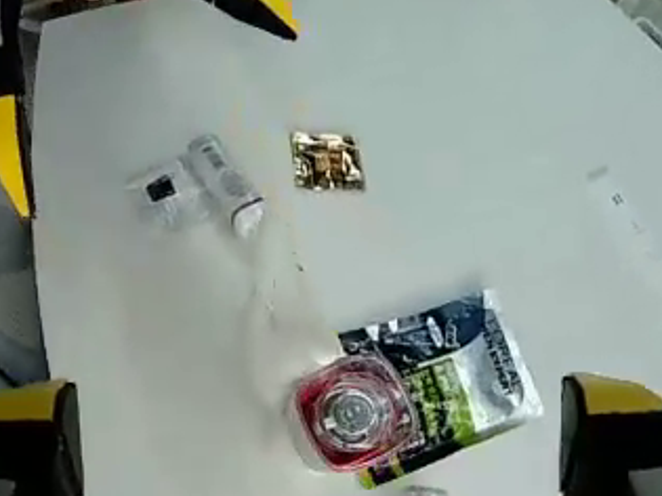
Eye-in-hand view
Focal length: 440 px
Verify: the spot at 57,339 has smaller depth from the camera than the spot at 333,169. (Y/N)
Y

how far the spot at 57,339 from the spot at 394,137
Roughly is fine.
35 cm

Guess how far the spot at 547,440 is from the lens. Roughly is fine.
30 cm

